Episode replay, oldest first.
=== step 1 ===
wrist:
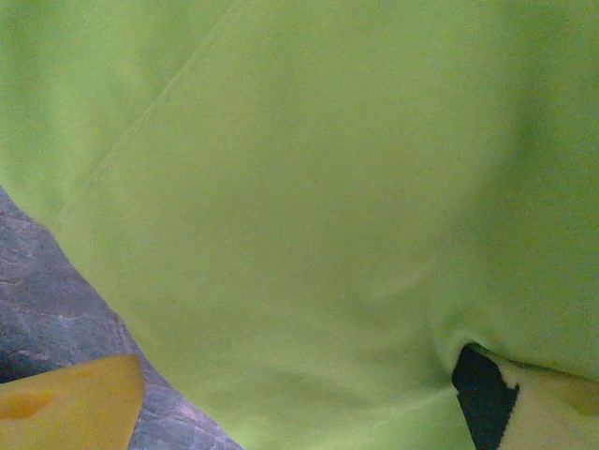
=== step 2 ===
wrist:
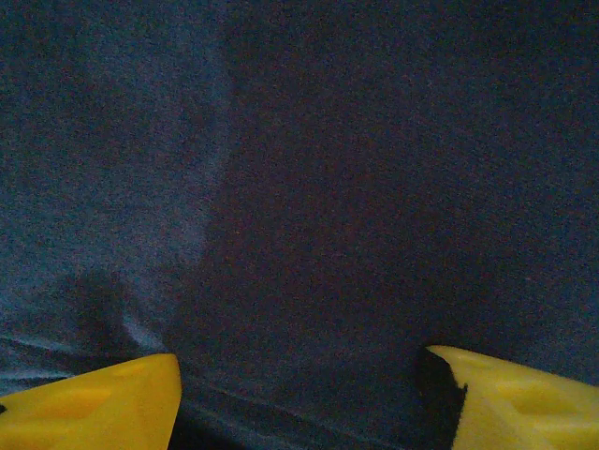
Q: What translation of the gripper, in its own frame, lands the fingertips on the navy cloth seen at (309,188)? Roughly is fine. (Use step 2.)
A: 0 cm right, 5 cm up and 1 cm forward to get there.
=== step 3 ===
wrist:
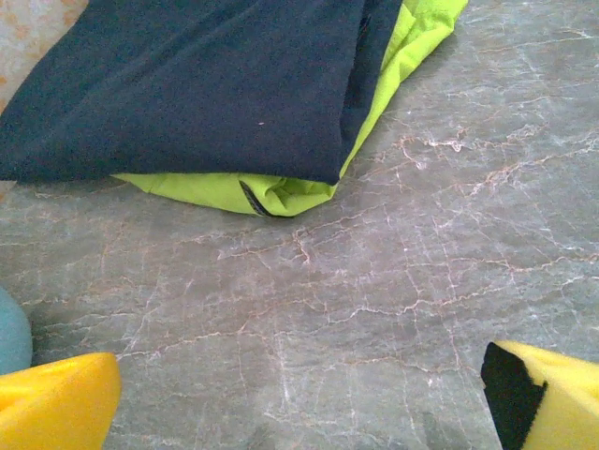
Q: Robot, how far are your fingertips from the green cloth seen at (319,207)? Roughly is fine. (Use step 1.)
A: That's about 4 cm.
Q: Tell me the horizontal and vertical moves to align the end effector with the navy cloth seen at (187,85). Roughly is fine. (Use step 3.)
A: 6 cm left and 5 cm up in the end effector's frame.
